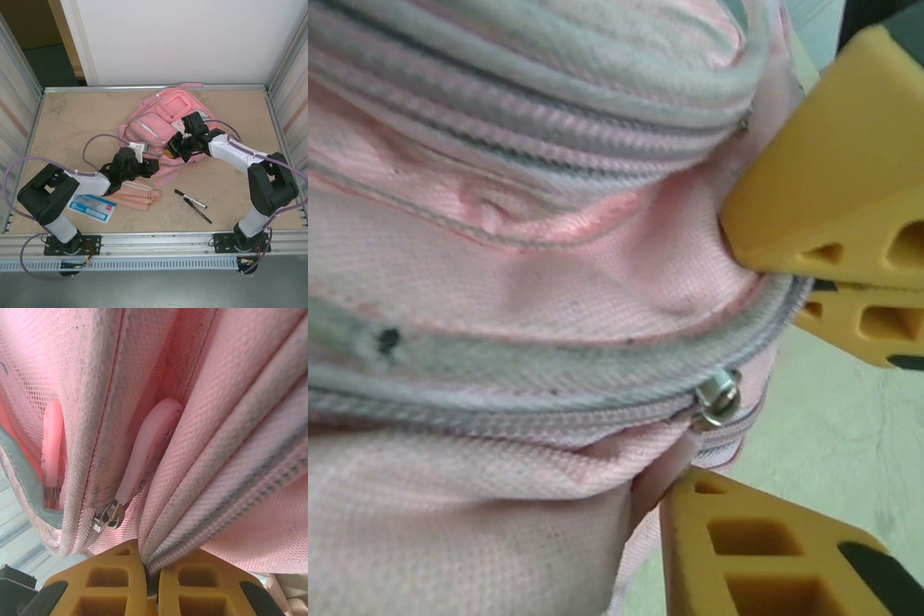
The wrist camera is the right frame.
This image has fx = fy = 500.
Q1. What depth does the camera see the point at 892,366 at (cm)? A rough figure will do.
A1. 10 cm

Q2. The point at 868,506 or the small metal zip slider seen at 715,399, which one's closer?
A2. the small metal zip slider seen at 715,399

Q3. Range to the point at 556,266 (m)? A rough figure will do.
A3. 0.07 m

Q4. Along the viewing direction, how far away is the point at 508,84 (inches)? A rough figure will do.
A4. 2 in

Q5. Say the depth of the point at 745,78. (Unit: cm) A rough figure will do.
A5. 8 cm

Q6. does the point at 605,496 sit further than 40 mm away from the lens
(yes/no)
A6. yes

